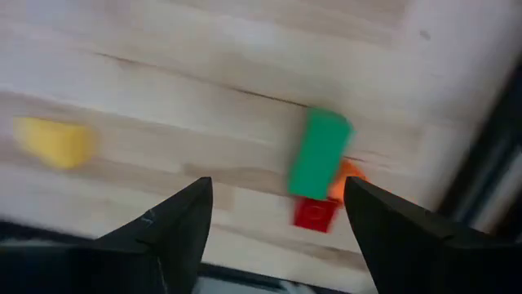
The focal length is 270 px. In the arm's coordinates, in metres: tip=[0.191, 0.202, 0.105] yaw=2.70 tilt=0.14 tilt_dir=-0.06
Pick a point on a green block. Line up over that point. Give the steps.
Green block: at (320, 153)
Where the gripper would land: (291, 113)
Error right in the image ≈ 0.021 m
Error up in the image ≈ -0.020 m
Image right, in the arm's axes = (cos(yaw), sin(yaw)) = (cos(2.70), sin(2.70)) = (-0.904, 0.427)
Image up, in the arm's axes = (-sin(yaw), cos(yaw)) = (-0.427, -0.904)
Move = error right * image right + error up * image up = 0.021 * (-0.904, 0.427) + (-0.020) * (-0.427, -0.904) = (-0.010, 0.027) m
Goal = tip + move = (0.191, 0.202) + (-0.010, 0.027) = (0.181, 0.229) m
Length of the move = sqrt((-0.010)^2 + 0.027^2) = 0.029 m
Lined up before the move (within 0.02 m)? 0.029 >= 0.02, so no
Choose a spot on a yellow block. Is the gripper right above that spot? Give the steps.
Yellow block: at (53, 140)
Where the gripper would land: (291, 113)
Error right in the image ≈ -0.187 m
Error up in the image ≈ -0.022 m
Image right, in the arm's axes = (cos(yaw), sin(yaw)) = (cos(2.70), sin(2.70)) = (-0.904, 0.427)
Image up, in the arm's axes = (-sin(yaw), cos(yaw)) = (-0.427, -0.904)
Move = error right * image right + error up * image up = -0.187 * (-0.904, 0.427) + (-0.022) * (-0.427, -0.904) = (0.178, -0.060) m
Goal = tip + move = (0.191, 0.202) + (0.178, -0.060) = (0.369, 0.142) m
Length of the move = sqrt(0.178^2 + (-0.060)^2) = 0.188 m
Lined up (within 0.02 m)? 0.188 >= 0.02, so no
